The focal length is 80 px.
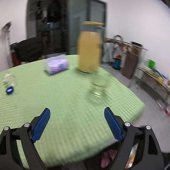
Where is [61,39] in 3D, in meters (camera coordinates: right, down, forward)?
(-1.022, -2.059, 3.133)

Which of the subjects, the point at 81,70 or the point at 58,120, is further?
the point at 81,70

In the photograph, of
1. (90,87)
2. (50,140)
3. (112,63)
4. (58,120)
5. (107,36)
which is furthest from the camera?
(112,63)

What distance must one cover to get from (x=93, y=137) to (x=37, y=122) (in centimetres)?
16.9

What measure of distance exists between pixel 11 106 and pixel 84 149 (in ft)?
1.034

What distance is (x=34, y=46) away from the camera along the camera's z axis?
34.29 inches

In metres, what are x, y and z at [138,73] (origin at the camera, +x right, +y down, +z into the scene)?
(1.523, -0.330, 1.909)

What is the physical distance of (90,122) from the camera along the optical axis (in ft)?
0.723

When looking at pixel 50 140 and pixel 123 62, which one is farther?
pixel 123 62

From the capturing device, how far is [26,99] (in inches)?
10.34

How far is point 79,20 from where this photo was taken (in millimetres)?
1661

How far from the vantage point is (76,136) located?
181 millimetres

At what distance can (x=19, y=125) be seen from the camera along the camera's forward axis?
16.8 cm

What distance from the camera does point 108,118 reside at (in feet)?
0.313

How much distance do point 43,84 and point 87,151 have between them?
343 millimetres

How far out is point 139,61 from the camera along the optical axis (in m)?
1.655

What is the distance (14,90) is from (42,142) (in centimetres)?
31.5
